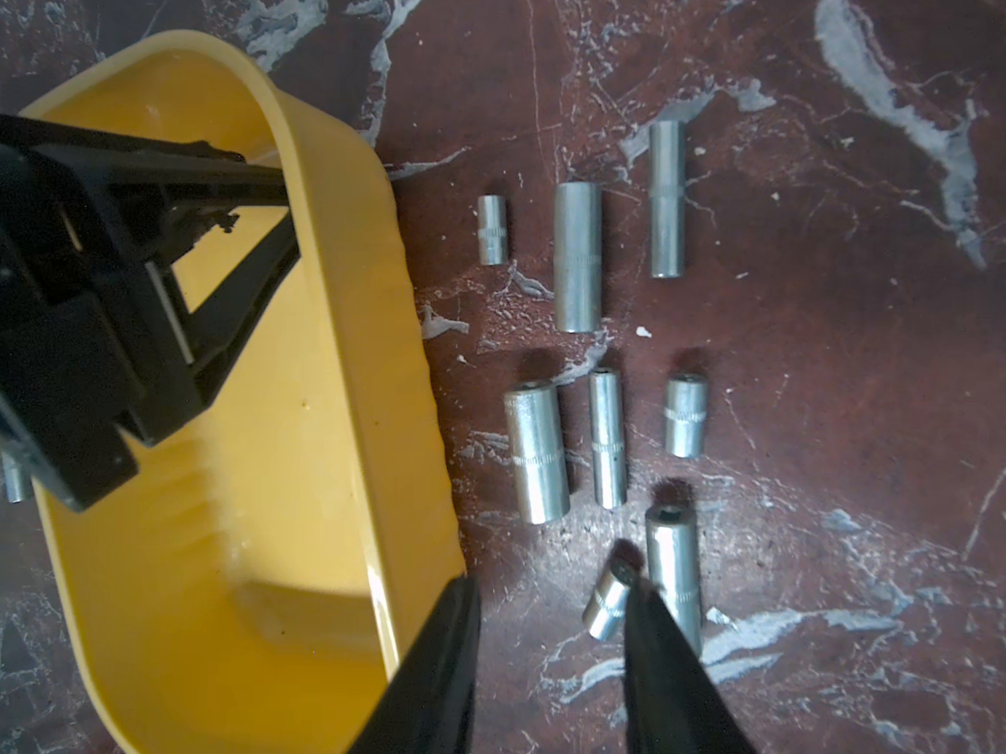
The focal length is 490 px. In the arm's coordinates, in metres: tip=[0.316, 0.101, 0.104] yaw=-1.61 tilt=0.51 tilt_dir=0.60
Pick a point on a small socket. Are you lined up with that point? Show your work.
Small socket: at (686, 394)
Spot straight below the gripper: (626, 457)
Gap right in the image ≈ 0.021 m
Gap up in the image ≈ 0.024 m
Image right, in the arm's axes = (cos(yaw), sin(yaw)) = (cos(-1.61), sin(-1.61)) = (-0.039, -0.999)
Image up, in the arm's axes = (-sin(yaw), cos(yaw)) = (0.999, -0.039)
Move = gap right · image right + gap up · image up = 0.021 · (-0.039, -0.999) + 0.024 · (0.999, -0.039) = (0.023, -0.022) m
Target = tip + move = (0.316, 0.101) + (0.023, -0.022) = (0.339, 0.079) m
Length of the move = √(0.023² + (-0.022)²) = 0.032 m
Lined up (within 0.02 m)? 0.032 ≥ 0.02, so no
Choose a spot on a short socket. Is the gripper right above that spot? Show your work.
Short socket: at (530, 404)
Spot straight below the gripper: (626, 457)
Gap right in the image ≈ -0.033 m
Gap up in the image ≈ 0.018 m
Image right, in the arm's axes = (cos(yaw), sin(yaw)) = (cos(-1.61), sin(-1.61)) = (-0.039, -0.999)
Image up, in the arm's axes = (-sin(yaw), cos(yaw)) = (0.999, -0.039)
Move = gap right · image right + gap up · image up = -0.033 · (-0.039, -0.999) + 0.018 · (0.999, -0.039) = (0.019, 0.032) m
Target = tip + move = (0.316, 0.101) + (0.019, 0.032) = (0.335, 0.133) m
Length of the move = √(0.019² + 0.032²) = 0.037 m
Lined up (within 0.02 m)? 0.037 ≥ 0.02, so no
